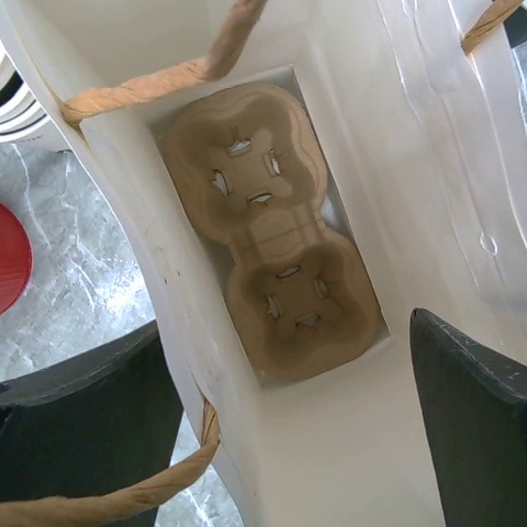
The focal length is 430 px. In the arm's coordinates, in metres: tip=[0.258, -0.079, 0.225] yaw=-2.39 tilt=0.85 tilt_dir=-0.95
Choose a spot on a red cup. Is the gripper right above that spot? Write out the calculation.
Red cup: at (1, 257)
Where the gripper would land: (279, 277)
Error right in the picture: about -0.194 m
Error up in the picture: about 0.015 m
Picture right, in the arm's axes = (cos(yaw), sin(yaw)) = (cos(-2.39), sin(-2.39)) = (-0.731, -0.683)
Picture up, in the arm's axes = (-sin(yaw), cos(yaw)) = (0.683, -0.731)
Move = error right * picture right + error up * picture up = -0.194 * (-0.731, -0.683) + 0.015 * (0.683, -0.731) = (0.152, 0.122) m
Target = tip + move = (0.258, -0.079) + (0.152, 0.122) = (0.410, 0.043) m
Length of the move = sqrt(0.152^2 + 0.122^2) = 0.195 m
Lined up (within 0.02 m)? 0.195 >= 0.02, so no
